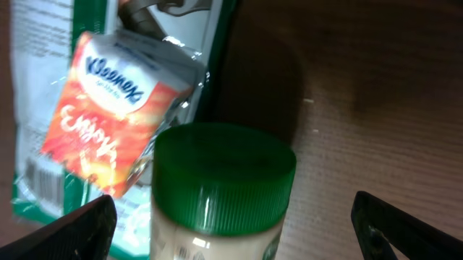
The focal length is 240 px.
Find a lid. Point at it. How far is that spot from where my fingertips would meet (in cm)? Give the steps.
Where the fingertips would meet: at (228, 215), depth ≈ 9.5 cm
Lid: at (226, 165), depth ≈ 9.1 cm
Forward = object depth - fingertip depth = 9.1 - 9.5 = -0.4 cm
Right of the fingertips ≈ -0.1 cm
Down from the fingertips ≈ -2.1 cm
Straight-line distance = sqrt(forward^2 + right^2 + down^2) = sqrt((-0.4)^2 + (-0.1)^2 + (-2.1)^2) = 2.1 cm
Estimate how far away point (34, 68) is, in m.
0.15
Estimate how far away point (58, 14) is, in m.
0.13
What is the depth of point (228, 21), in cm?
12.0
